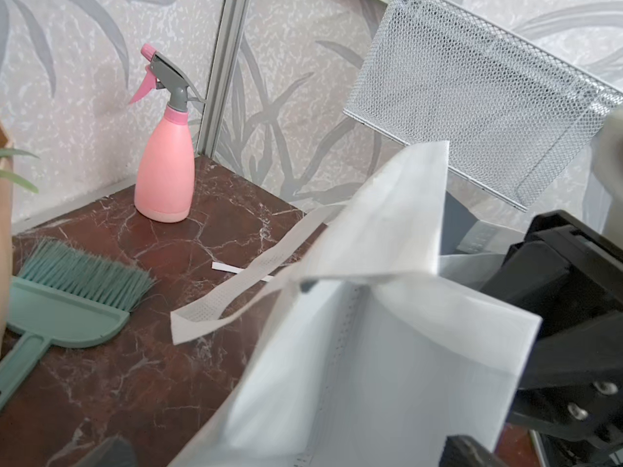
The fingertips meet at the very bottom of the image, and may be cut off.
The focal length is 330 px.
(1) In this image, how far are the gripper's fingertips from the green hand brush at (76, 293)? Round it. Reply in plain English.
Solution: Straight-line range from the fingertips to the green hand brush at (76, 293): 13 in.
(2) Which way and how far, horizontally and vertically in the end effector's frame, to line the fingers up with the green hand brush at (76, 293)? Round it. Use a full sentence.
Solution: The alignment correction needed for the green hand brush at (76, 293) in the tool frame is 9 in left and 4 in down.
